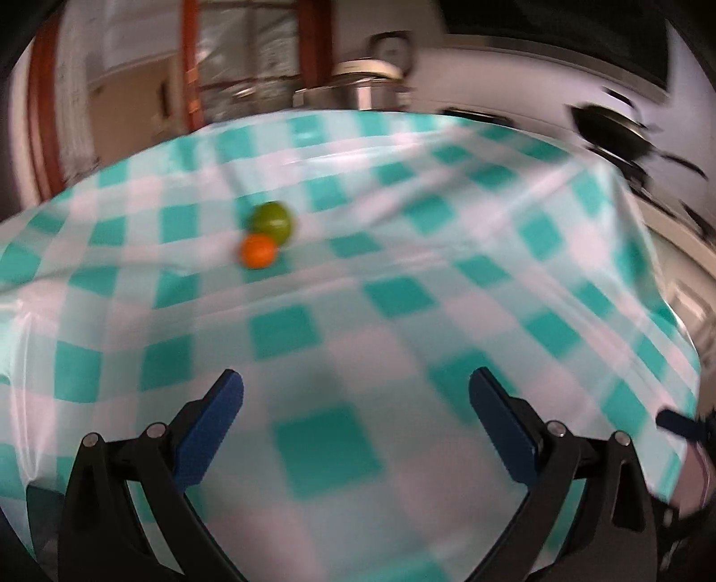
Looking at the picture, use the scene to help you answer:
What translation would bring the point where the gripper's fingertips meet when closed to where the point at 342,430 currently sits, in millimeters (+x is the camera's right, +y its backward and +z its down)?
(-9, -30, 50)

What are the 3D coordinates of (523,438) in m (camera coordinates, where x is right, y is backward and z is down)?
(0.051, -0.066, 0.044)

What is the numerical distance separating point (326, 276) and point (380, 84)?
3.068 ft

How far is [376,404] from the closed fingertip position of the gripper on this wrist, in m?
0.060

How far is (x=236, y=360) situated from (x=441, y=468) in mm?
169

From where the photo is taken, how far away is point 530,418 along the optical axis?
71 millimetres

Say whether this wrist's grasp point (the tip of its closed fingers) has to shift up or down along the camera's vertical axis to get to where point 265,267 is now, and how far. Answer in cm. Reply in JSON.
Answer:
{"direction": "up", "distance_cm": 6.8}

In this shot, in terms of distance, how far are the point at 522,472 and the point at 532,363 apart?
0.163m

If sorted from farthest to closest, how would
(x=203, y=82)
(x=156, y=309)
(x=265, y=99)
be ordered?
(x=265, y=99) > (x=203, y=82) > (x=156, y=309)

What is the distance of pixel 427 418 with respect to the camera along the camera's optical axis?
6.51 inches

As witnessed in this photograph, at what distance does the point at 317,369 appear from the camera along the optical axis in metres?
0.199

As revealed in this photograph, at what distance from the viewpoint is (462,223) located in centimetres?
33.4

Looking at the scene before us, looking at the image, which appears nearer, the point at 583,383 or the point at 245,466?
the point at 245,466

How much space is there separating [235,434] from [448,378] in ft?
0.508

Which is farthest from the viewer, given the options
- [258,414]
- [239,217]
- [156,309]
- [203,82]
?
[203,82]

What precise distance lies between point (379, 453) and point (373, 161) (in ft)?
1.354

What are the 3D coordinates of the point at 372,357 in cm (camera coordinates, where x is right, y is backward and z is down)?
(1.2, -20.8, 4.6)

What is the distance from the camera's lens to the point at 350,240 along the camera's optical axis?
1.162 feet

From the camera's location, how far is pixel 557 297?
0.258 m

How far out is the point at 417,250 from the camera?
0.331 metres

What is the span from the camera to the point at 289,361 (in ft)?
0.672

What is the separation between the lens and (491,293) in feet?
0.872

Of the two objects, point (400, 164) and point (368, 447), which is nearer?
point (368, 447)

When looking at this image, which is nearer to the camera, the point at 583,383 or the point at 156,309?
the point at 583,383

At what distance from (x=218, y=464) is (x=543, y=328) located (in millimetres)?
292

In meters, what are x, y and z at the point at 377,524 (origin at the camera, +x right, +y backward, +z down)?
(0.011, -0.112, 0.124)

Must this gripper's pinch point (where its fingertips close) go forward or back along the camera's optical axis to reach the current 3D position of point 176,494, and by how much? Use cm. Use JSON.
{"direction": "back", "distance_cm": 9.0}
